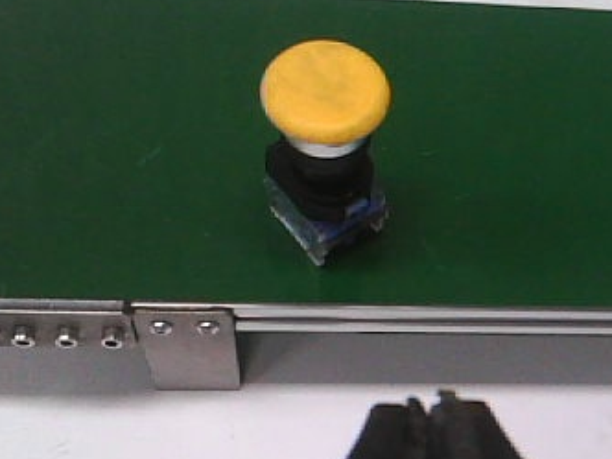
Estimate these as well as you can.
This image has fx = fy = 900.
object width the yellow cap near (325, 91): 3.8 cm.
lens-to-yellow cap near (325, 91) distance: 26.5 cm.
